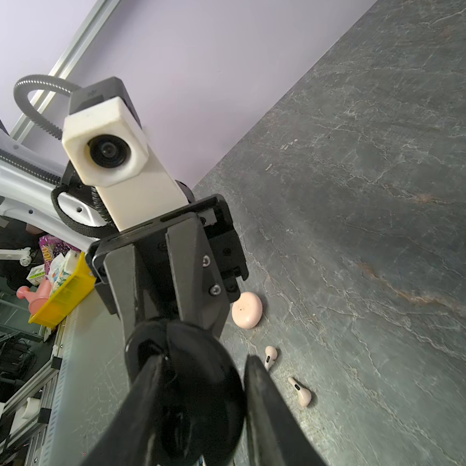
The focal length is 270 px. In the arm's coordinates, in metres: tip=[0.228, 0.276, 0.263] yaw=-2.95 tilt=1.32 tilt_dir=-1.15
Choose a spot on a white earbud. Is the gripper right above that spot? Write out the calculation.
White earbud: pixel (304, 394)
Where the gripper would land: (201, 373)
Offset right in the picture: about -0.075 m, after correcting for the viewing angle (in raw pixels, the point is right of the landing spot)
Offset up in the picture: about 0.049 m, after correcting for the viewing angle (in raw pixels, the point is below the landing spot)
Picture right, in the arm's axes = (cos(yaw), sin(yaw)) = (cos(-2.95), sin(-2.95)) = (-0.982, -0.190)
Picture up, in the arm's axes = (-sin(yaw), cos(yaw)) = (0.190, -0.982)
Move = offset right * picture right + offset up * picture up = -0.075 * (-0.982, -0.190) + 0.049 * (0.190, -0.982) = (0.083, -0.034) m
New position = tip + move = (0.228, 0.276) + (0.083, -0.034) = (0.311, 0.242) m
Distance to move = sqrt(0.083^2 + (-0.034)^2) = 0.090 m
Lined up (within 0.02 m)? 0.090 >= 0.02, so no
